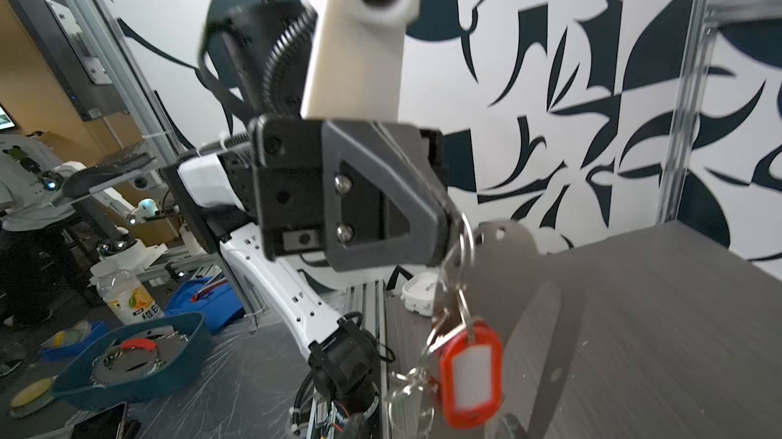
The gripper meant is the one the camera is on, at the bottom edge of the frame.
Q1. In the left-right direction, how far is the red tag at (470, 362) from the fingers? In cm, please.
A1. 1.3 cm to the right

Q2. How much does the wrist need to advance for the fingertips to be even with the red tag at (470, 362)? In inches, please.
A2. 0.7 in

